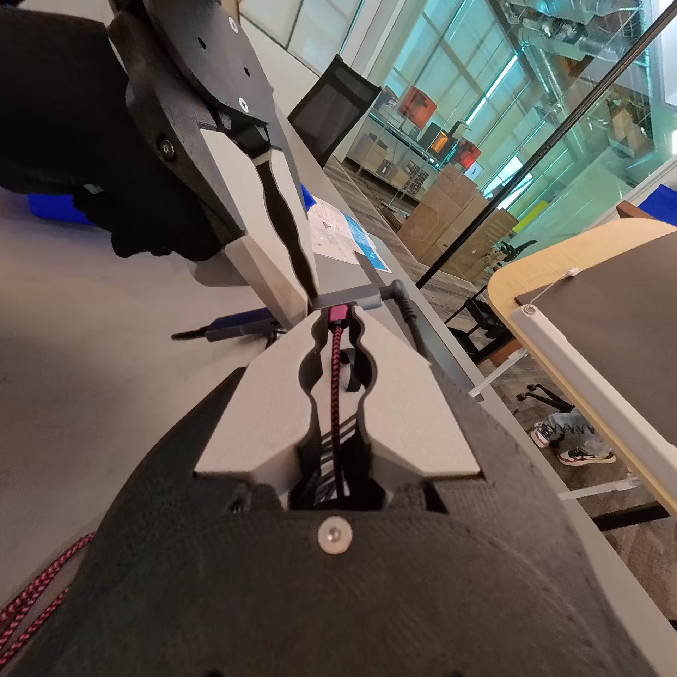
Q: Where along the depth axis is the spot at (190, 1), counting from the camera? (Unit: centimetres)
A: 11.0 cm
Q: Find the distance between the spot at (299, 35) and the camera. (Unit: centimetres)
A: 384.5 cm
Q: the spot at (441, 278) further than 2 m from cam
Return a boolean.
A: True
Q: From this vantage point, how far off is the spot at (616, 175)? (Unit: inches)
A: 151.5 in
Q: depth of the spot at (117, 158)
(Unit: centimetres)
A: 11.3 cm
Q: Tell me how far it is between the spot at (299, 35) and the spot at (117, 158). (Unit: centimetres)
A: 550.7 cm
